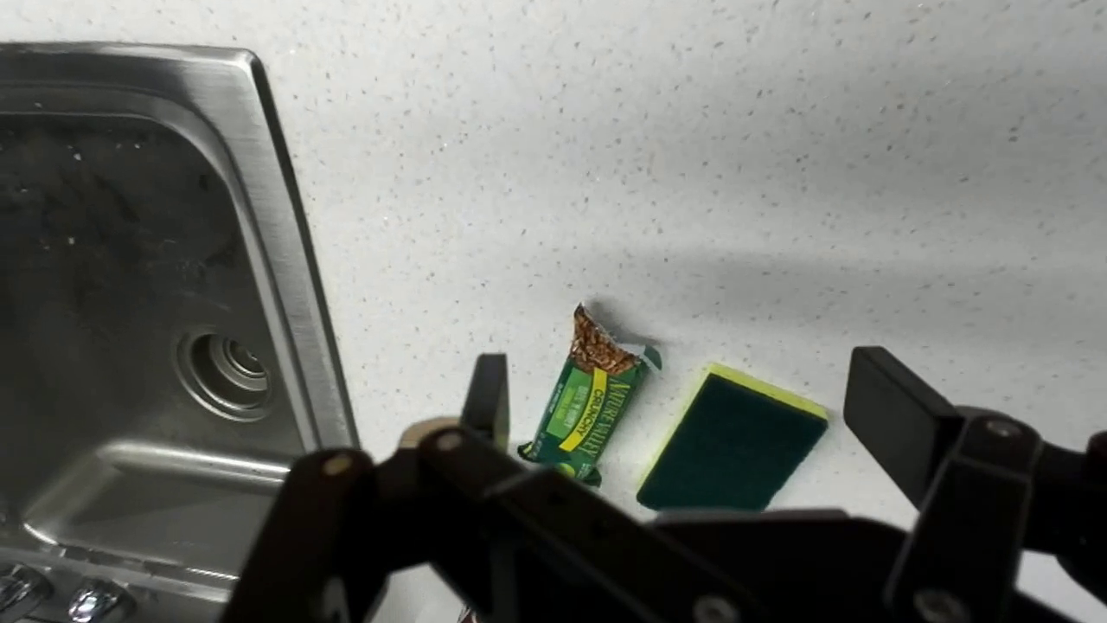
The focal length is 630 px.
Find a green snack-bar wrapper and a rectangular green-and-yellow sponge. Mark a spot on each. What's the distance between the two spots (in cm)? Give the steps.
Green snack-bar wrapper: pixel (605, 369), depth ≈ 34.9 cm
Rectangular green-and-yellow sponge: pixel (747, 433), depth ≈ 36.1 cm
Gap across the image ≈ 9.0 cm
Depth gap = 36.1 − 34.9 = 1.2 cm
Straight-line distance = √(gap across the image² + depth gap²) = √(9.0² + 1.2²) = 9.1 cm
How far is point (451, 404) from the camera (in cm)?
41.4
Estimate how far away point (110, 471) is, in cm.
67.6
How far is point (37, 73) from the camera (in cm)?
35.6
